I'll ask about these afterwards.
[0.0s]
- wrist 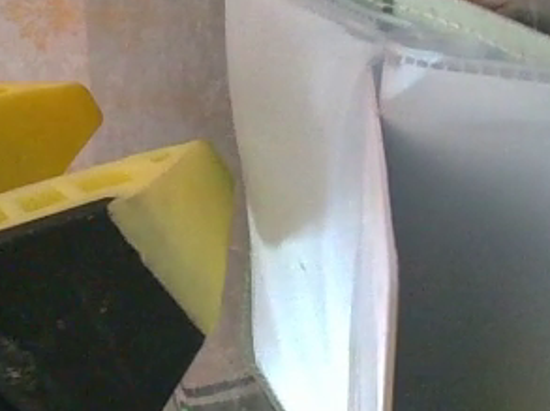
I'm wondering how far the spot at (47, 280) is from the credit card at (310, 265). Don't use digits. five centimetres
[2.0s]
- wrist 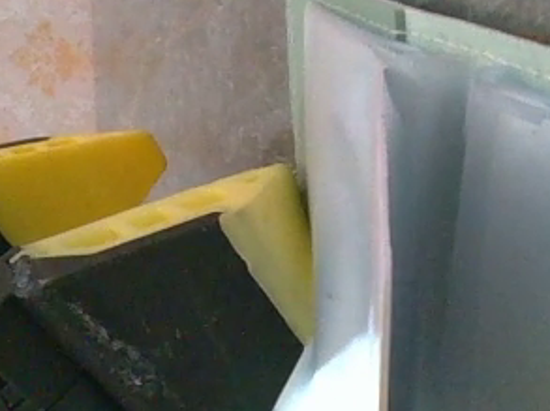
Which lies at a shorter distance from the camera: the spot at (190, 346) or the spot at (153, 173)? the spot at (190, 346)
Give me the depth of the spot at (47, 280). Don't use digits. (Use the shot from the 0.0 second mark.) thirteen centimetres
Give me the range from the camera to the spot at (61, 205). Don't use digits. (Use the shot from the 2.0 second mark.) twenty-five centimetres
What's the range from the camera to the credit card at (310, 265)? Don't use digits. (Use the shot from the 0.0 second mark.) fourteen centimetres
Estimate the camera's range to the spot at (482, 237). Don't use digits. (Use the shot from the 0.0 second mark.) nine centimetres
